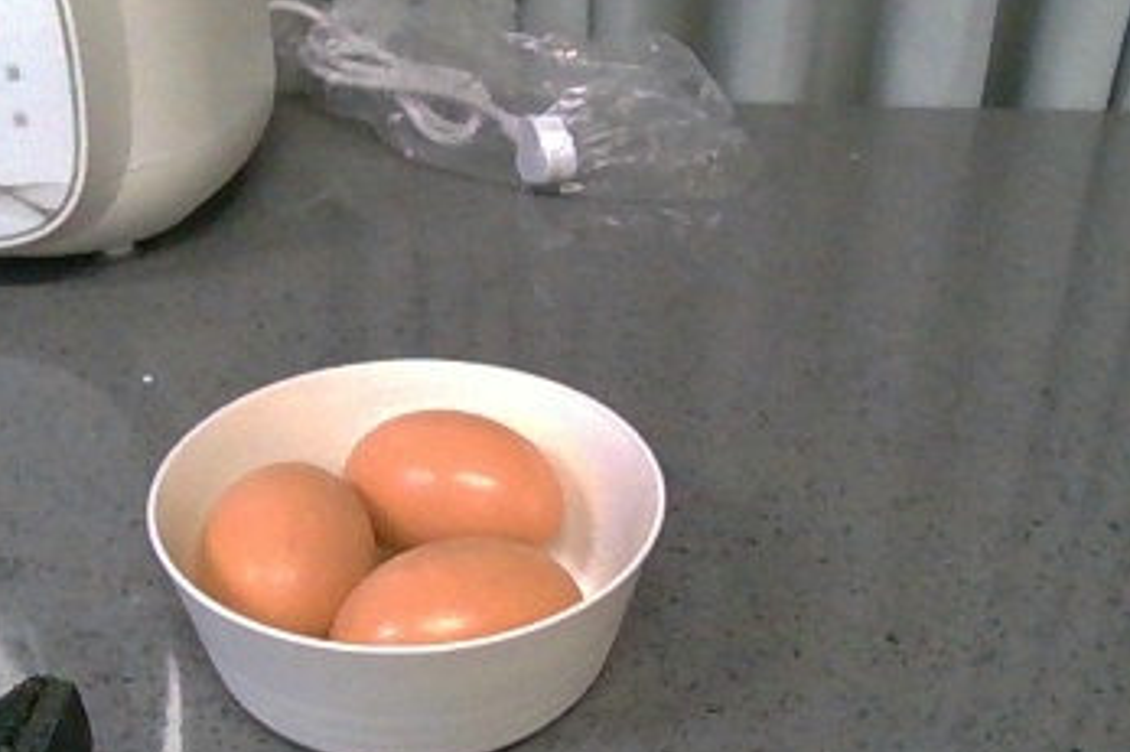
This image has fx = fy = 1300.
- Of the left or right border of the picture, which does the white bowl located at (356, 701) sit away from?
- Right.
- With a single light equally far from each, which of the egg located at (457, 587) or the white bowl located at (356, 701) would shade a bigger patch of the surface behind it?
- The white bowl.
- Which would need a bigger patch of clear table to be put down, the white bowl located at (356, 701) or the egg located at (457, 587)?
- The white bowl.
